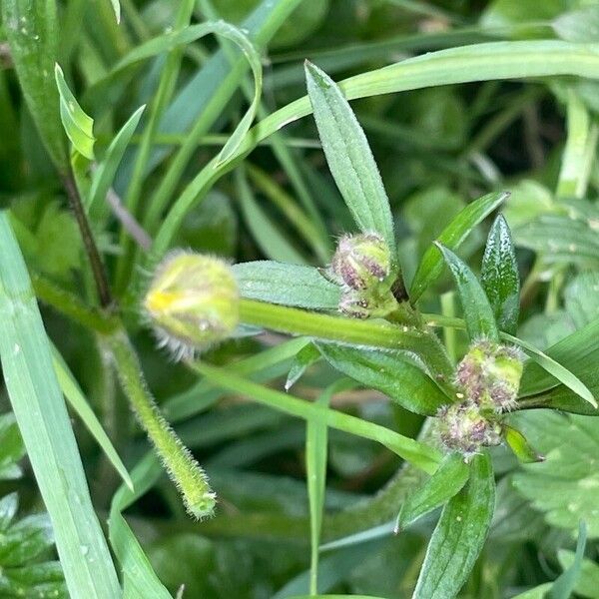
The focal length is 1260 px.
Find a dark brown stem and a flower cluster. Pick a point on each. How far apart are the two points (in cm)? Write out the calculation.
Dark brown stem: pixel (88, 240), depth ≈ 11.5 cm
Flower cluster: pixel (481, 397), depth ≈ 9.2 cm
Gap across the image ≈ 3.5 cm
Depth gap = 11.5 − 9.2 = 2.3 cm
Total distance = √(gap across the image² + depth gap²) = √(3.5² + 2.3²) = 4.2 cm
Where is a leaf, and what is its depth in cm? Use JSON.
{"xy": [349, 156], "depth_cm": 10.0}
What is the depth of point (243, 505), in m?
0.15
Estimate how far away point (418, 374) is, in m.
0.10
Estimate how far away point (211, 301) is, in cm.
7.8
